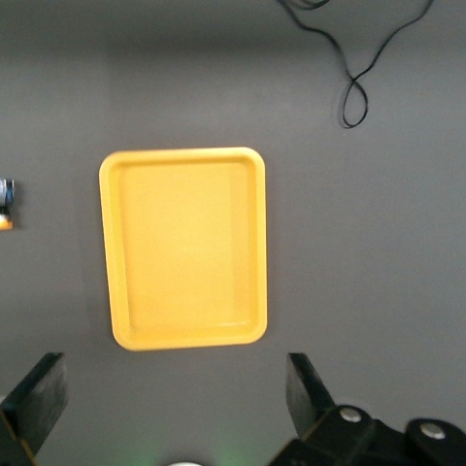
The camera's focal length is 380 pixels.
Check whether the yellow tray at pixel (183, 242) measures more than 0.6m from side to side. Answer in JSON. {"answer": false}
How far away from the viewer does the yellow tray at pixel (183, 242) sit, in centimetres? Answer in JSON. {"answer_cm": 64.8}
